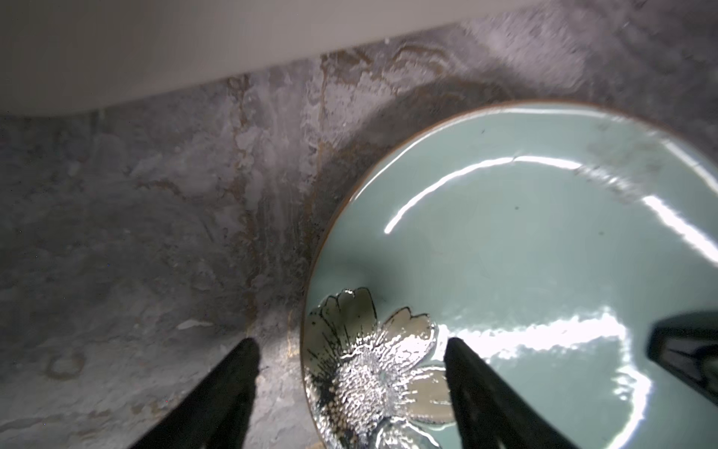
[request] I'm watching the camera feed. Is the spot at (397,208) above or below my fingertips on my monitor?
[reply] above
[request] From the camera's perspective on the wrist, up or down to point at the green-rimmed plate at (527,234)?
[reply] up
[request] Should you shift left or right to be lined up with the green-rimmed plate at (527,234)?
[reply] right
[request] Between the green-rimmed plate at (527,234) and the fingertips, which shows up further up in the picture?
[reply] the green-rimmed plate at (527,234)
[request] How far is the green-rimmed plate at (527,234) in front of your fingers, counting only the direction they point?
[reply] 1.7 inches
